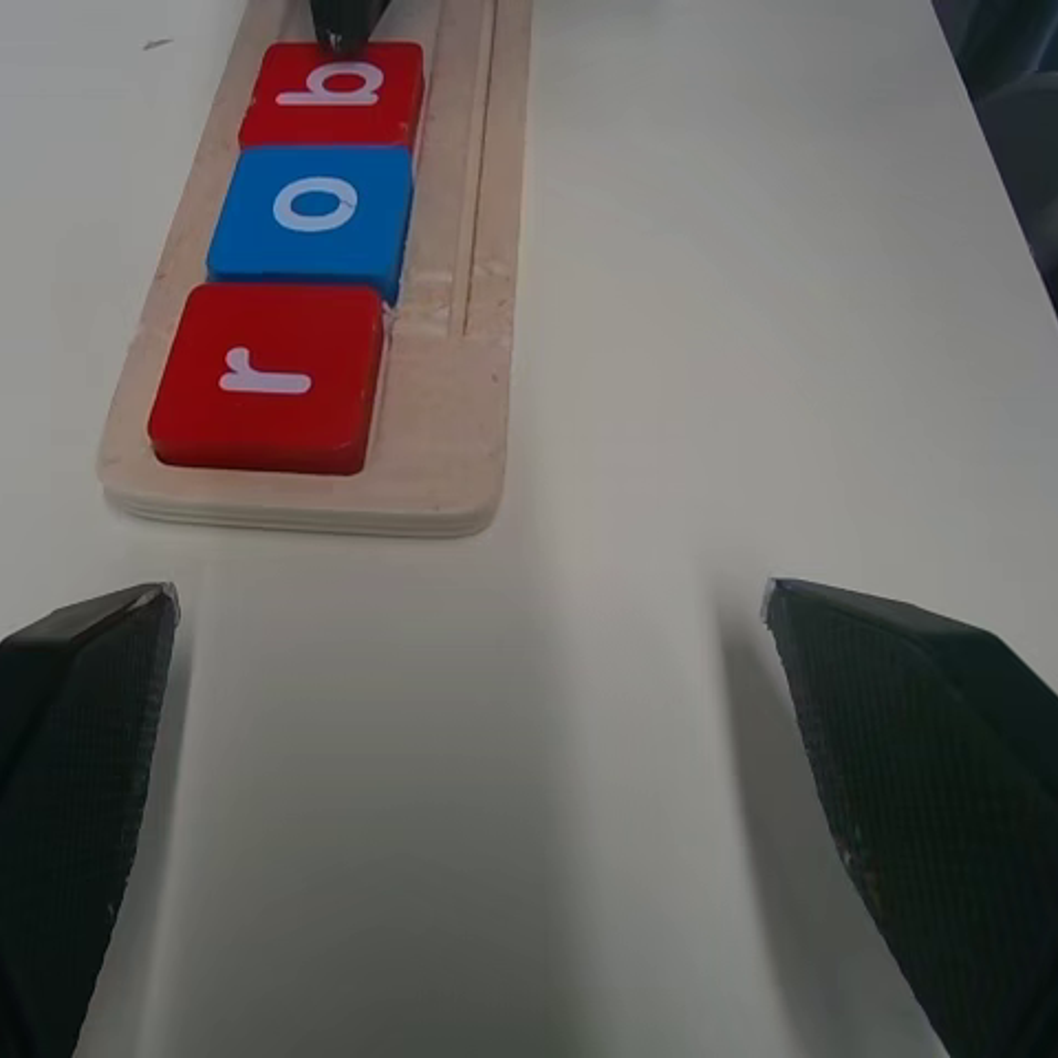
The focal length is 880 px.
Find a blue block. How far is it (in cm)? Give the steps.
Position in the image: (311, 214)
Edges: (225, 204), (407, 225)
Apparent span = √((407 - 225)² + (225 - 204)²) = 183 px
Real span ≈ 3.1 cm
Distance = focal length × real span / apparent span = 880 × 3.1 / 183 = 14.9 cm
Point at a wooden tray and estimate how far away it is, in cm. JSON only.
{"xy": [430, 479], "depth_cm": 12.2}
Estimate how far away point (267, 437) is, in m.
0.122
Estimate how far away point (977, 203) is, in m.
0.152
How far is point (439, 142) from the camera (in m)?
0.158
